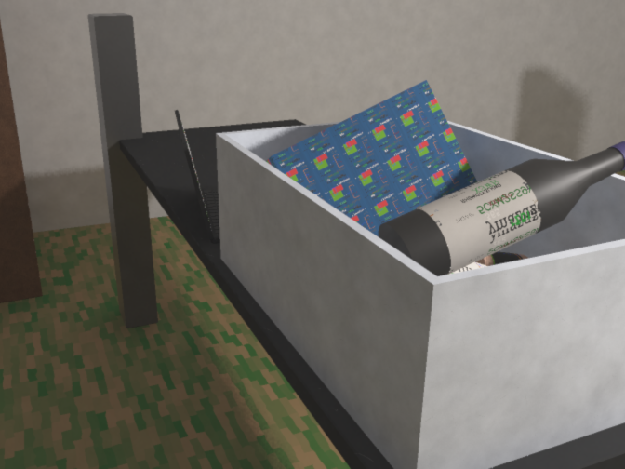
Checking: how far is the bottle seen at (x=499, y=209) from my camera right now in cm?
67.3 cm
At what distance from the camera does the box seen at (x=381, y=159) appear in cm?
99.4 cm
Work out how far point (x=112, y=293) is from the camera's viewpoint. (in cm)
238.7 cm
